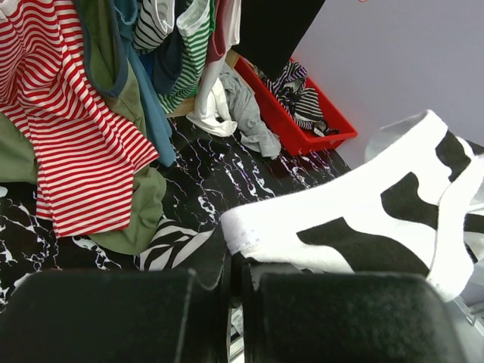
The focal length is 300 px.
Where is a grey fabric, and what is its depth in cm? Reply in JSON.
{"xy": [258, 138], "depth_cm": 72.6}
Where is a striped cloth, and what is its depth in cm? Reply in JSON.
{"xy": [89, 150], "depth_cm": 41.4}
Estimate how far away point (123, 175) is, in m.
0.42
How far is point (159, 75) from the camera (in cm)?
48.9
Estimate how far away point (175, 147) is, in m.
0.61
